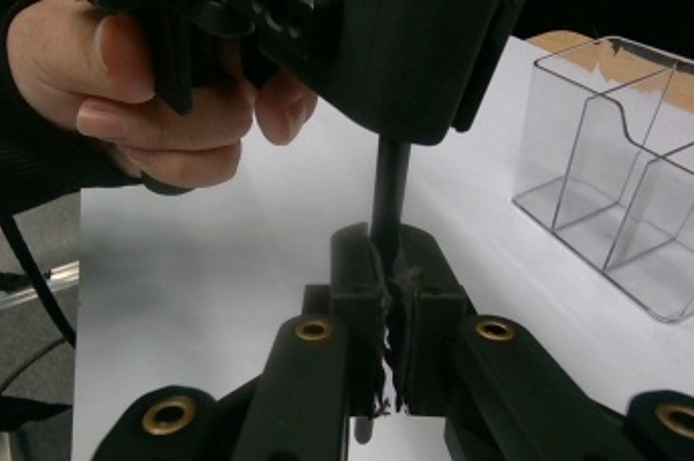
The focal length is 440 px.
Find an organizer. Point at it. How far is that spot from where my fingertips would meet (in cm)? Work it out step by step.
Where the fingertips would meet: pixel (369, 268), depth ≈ 11.2 cm
Organizer: pixel (640, 187), depth ≈ 21.2 cm
Forward = object depth − fingertip depth = 21.2 − 11.2 = 10.0 cm
Right of the fingertips ≈ 13.9 cm
Down from the fingertips ≈ -3.3 cm
Total distance = √(forward² + right² + down²) = √(10.0² + 13.9² + (-3.3)²) = 17.4 cm
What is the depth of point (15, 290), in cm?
126.2
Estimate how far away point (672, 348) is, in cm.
22.2
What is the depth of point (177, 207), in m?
0.369
